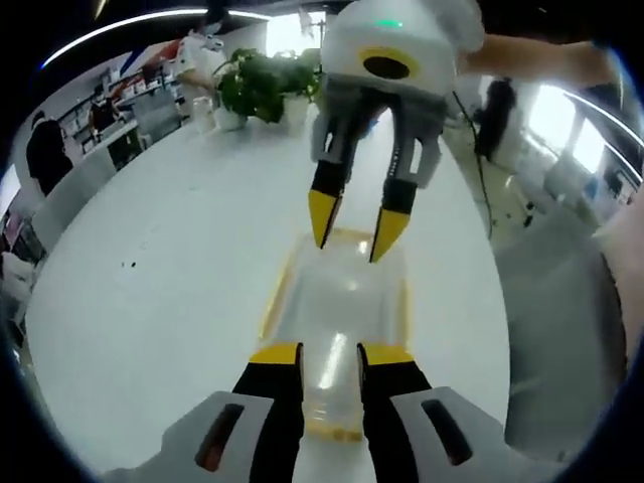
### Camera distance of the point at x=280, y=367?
About 0.077m.

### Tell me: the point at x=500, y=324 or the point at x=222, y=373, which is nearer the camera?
The point at x=222, y=373.

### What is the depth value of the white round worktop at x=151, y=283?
About 0.230m.

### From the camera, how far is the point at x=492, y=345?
About 0.192m.

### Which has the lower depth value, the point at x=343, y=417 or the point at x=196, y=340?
The point at x=343, y=417.

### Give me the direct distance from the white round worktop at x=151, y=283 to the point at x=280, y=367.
About 0.284m.

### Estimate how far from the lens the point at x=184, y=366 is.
About 0.166m.

